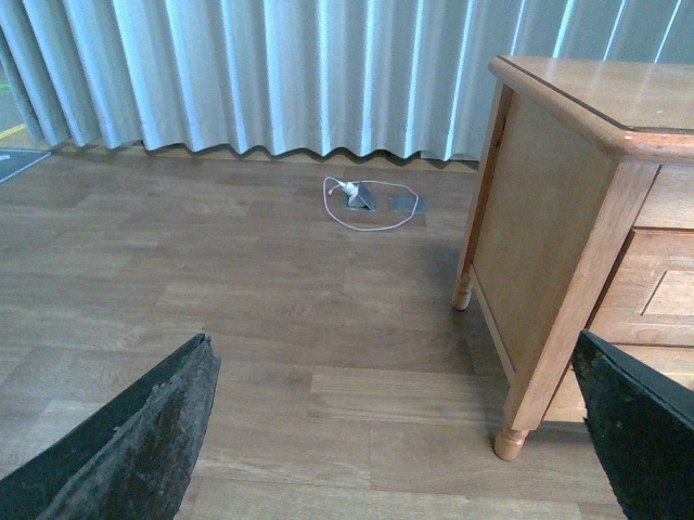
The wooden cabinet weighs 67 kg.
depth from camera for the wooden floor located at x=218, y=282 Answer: about 1.04 metres
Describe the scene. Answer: A wooden cabinet with drawers stands on the right of a wood-look floor. A pale pleated curtain hangs across the back, and a white cable lies on the floor in front of it. Two dark gripper fingers reach in from the lower corners.
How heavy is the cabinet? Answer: 67 kg
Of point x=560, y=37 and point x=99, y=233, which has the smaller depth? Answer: point x=99, y=233
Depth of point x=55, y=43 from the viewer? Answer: about 1.48 metres
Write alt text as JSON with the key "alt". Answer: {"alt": "A wooden cabinet with drawers on a wood-look floor, with a white cable lying in front of a pale curtain."}
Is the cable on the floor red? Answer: No, the cable on the floor is white.
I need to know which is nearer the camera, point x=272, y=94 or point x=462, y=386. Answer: point x=462, y=386
